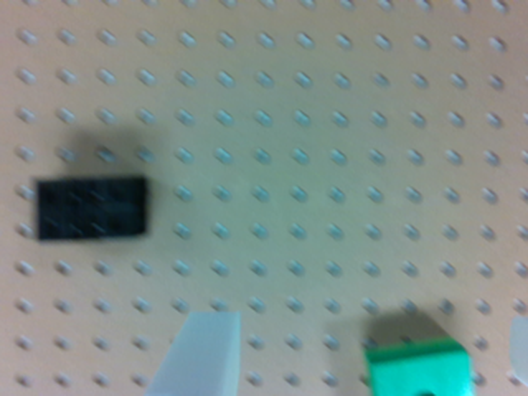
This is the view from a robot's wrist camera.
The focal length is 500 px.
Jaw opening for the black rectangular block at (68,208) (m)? 0.038
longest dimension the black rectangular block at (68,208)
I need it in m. 0.066
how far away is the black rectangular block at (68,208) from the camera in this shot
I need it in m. 0.320
